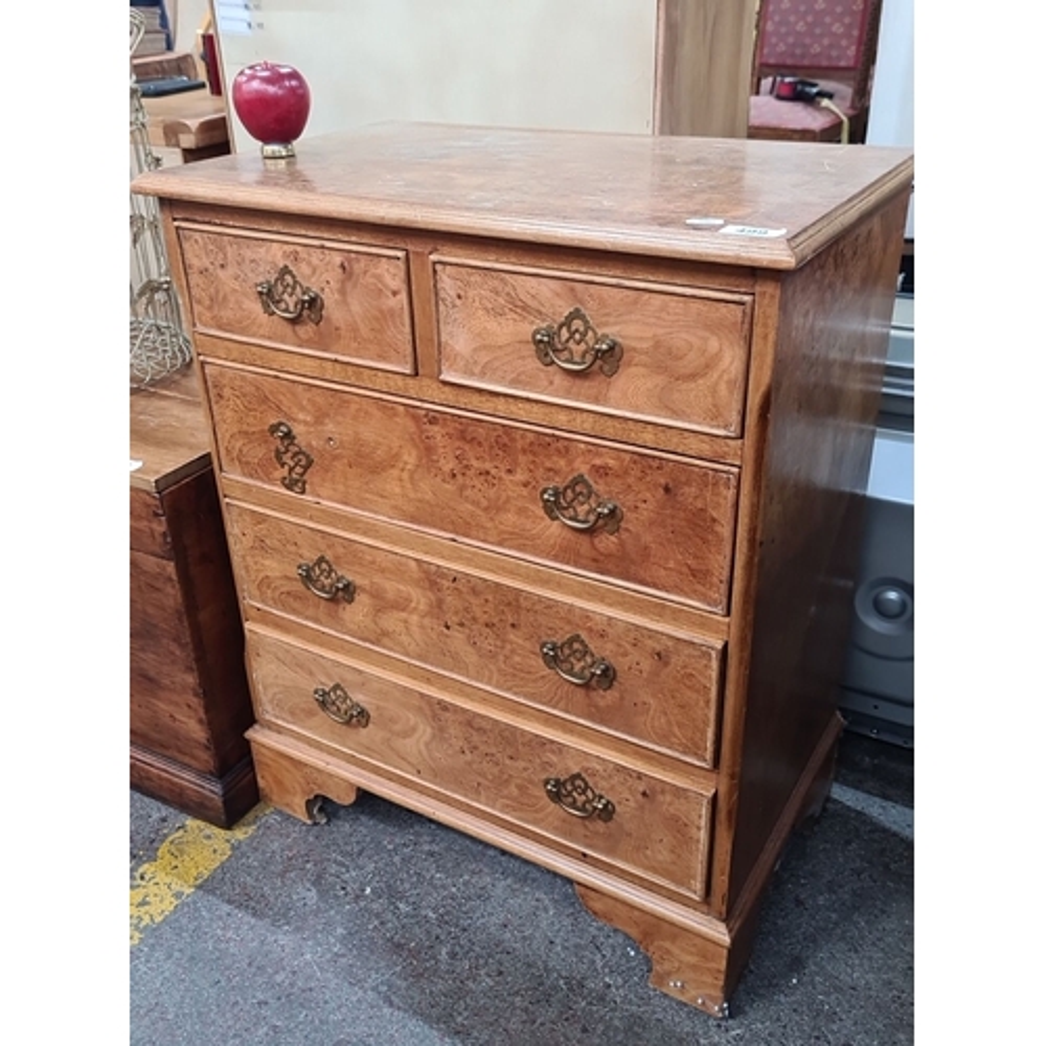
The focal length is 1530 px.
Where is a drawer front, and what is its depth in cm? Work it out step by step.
Position in the image: (484, 484)
Endpoints: (212, 413), (731, 547)
Span in pixels = sqrt((731 - 212)^2 + (547 - 413)^2) = 536 px
Actual span: about 48.7 cm
Distance = focal length * actual span / span in pixels = 1530 * 48.7 / 536 = 139.0 cm
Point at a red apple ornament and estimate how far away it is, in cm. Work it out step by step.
Position in the image: (273, 105)
Endpoints: (260, 63), (287, 155)
Span in pixels = sqrt((287 - 260)^2 + (155 - 63)^2) = 96 px
Actual span: about 9.1 cm
Distance = focal length * actual span / span in pixels = 1530 * 9.1 / 96 = 145.0 cm
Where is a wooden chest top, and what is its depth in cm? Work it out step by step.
Position in the image: (567, 187)
Endpoints: (147, 174), (906, 180)
Span in pixels = sqrt((906 - 147)^2 + (180 - 174)^2) = 759 px
Actual span: about 67.2 cm
Distance = focal length * actual span / span in pixels = 1530 * 67.2 / 759 = 135.5 cm
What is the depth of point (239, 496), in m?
1.590
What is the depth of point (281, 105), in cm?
144.7
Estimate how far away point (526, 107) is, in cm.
174.5
